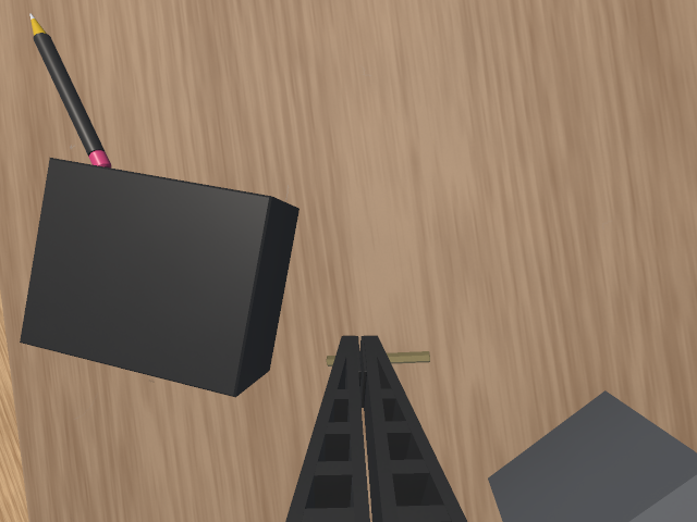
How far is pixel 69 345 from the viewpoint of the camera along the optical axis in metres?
0.163

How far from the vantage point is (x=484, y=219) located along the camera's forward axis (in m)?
0.176

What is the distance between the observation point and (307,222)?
0.188 metres

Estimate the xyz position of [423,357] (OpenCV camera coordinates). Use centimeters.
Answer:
(3.2, 4.1, 17.6)

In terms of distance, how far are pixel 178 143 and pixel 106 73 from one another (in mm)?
52

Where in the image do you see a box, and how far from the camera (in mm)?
(159,275), 157 mm

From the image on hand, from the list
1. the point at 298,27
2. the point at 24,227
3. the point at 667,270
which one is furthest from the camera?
the point at 24,227

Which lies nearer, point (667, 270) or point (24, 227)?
point (667, 270)

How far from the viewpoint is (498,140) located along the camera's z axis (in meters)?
0.175

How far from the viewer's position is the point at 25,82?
20.9 centimetres

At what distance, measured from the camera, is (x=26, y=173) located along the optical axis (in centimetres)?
20.9

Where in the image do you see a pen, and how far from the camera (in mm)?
(69, 96), 197 mm

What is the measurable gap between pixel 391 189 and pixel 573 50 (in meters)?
0.093

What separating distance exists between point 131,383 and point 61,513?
0.078 m

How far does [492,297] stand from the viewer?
0.176m

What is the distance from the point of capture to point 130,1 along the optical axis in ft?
0.657

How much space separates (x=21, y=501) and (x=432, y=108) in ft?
0.926

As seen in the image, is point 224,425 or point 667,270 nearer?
point 667,270

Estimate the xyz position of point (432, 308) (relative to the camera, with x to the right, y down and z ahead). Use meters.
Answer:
(0.037, 0.021, 0.179)
